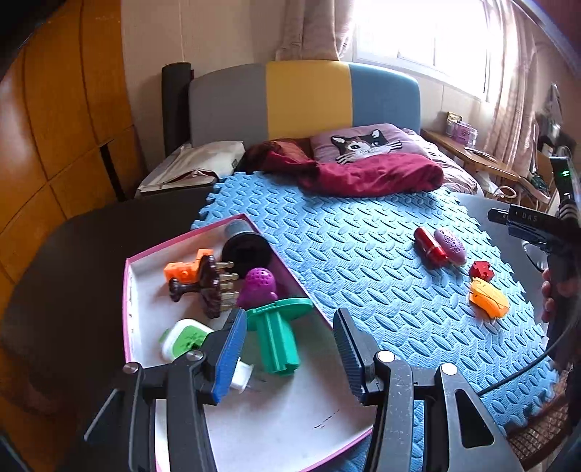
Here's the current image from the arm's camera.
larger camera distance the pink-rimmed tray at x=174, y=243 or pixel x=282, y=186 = pixel x=282, y=186
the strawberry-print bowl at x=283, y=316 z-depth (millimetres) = No strawberry-print bowl in view
